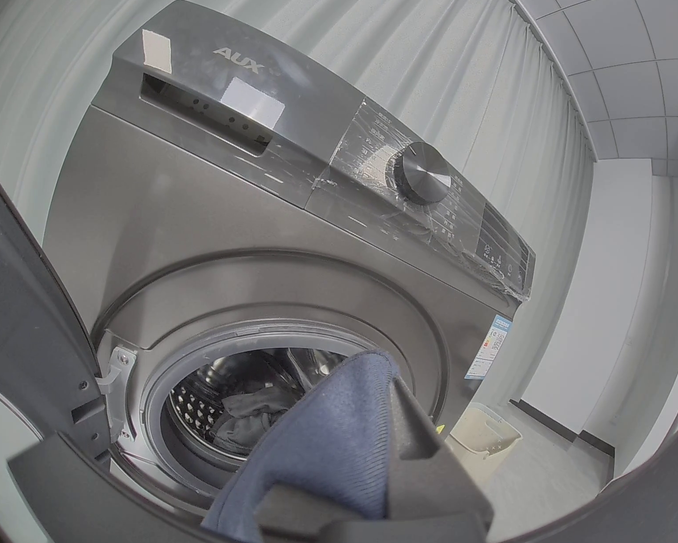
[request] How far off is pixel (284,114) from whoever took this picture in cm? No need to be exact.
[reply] 15 centimeters
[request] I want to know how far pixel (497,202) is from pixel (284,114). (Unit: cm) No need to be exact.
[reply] 117 centimeters
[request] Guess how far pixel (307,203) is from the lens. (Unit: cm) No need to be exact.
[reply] 18 centimeters
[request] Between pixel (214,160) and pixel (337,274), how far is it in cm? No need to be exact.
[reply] 14 centimeters
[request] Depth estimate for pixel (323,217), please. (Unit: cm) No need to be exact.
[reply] 18 centimeters
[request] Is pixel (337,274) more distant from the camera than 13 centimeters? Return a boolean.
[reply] true
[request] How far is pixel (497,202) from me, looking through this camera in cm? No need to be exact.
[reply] 95 centimeters
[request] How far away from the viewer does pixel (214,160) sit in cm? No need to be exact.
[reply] 15 centimeters
